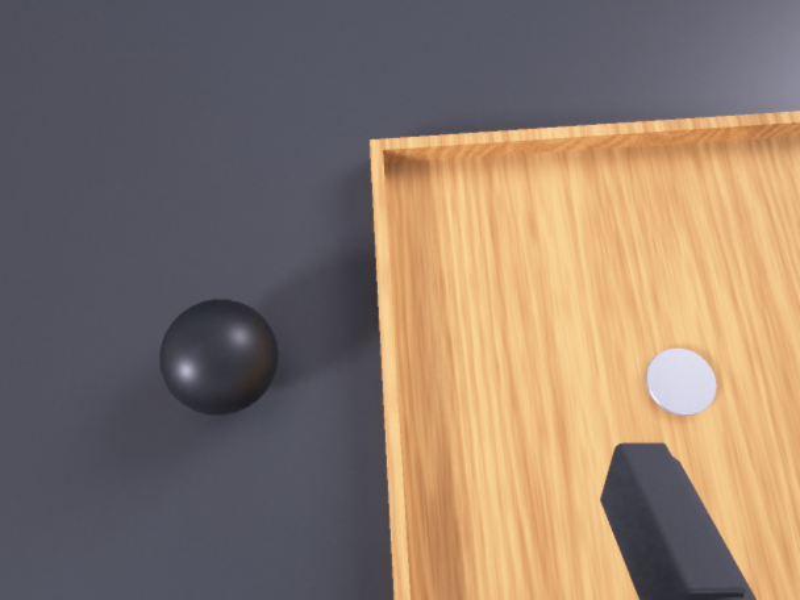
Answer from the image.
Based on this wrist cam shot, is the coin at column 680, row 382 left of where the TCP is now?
No

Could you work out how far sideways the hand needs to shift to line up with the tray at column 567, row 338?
88 mm right

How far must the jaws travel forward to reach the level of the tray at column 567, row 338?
About 113 mm

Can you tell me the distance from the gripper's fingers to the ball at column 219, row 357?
About 101 mm

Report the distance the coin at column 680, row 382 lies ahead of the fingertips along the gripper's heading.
About 96 mm

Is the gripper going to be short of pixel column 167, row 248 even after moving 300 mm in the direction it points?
No

